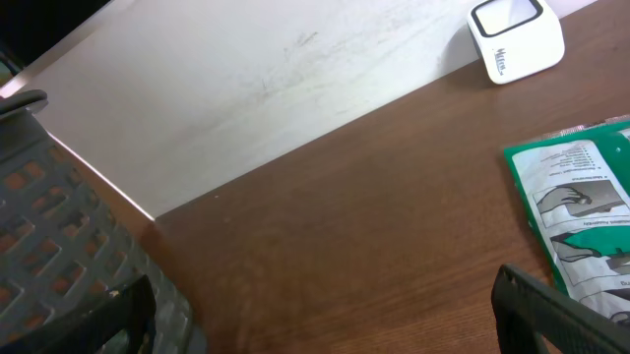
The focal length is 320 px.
Would a move to the left bring the gripper in line with the packet? Return a boolean.

False

In the approach direction, what's the distance between the fingertips and the packet? (in cm) No need to be exact.

17 centimetres

